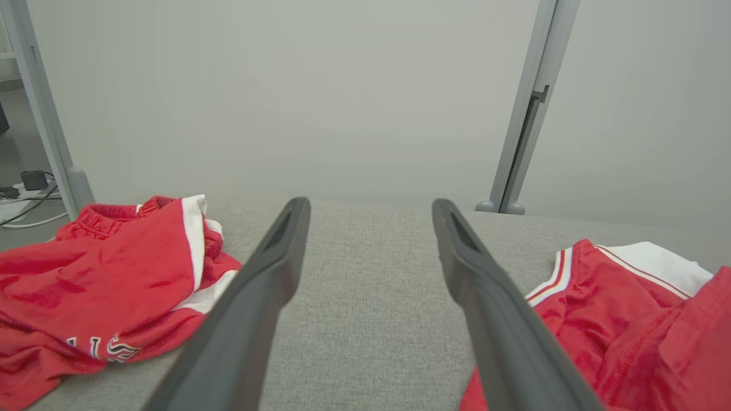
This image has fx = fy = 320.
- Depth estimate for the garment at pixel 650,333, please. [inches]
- I'd estimate 8.6 in.
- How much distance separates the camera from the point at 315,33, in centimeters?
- It's about 57.7 cm away.
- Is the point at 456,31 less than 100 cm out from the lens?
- yes
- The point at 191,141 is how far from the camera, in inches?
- Roughly 27.6 in.
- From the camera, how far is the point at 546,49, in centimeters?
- It's 56.2 cm away.
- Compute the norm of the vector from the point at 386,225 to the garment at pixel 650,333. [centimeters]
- roughly 25.1 cm
